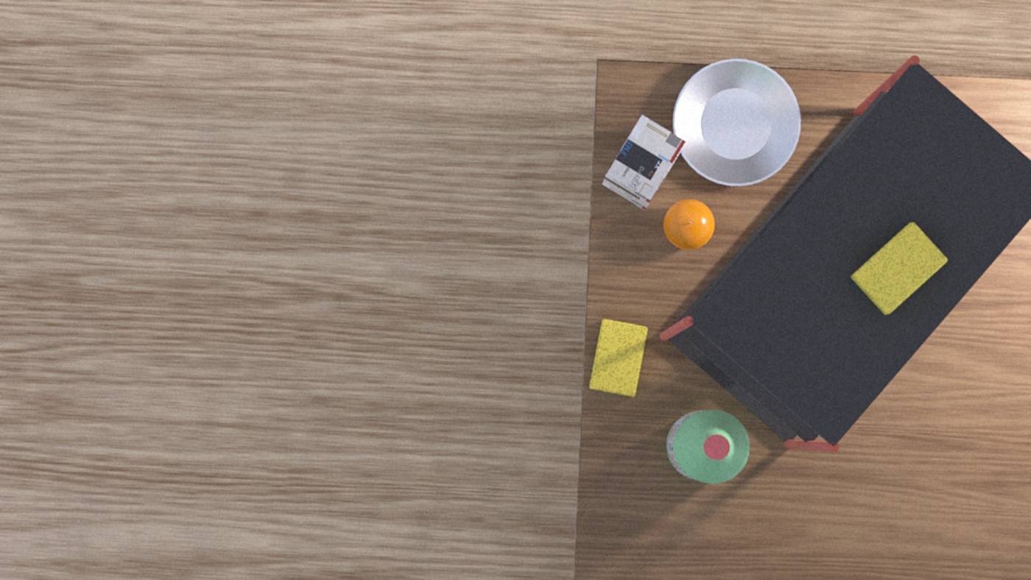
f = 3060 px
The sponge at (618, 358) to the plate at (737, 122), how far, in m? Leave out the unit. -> 0.34
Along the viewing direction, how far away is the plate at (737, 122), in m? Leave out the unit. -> 3.90
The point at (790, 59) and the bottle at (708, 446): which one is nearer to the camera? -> bottle at (708, 446)
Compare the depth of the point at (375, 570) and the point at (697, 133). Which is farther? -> point at (375, 570)
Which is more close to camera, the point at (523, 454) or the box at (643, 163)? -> box at (643, 163)
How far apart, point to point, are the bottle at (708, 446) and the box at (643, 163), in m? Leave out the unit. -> 0.38
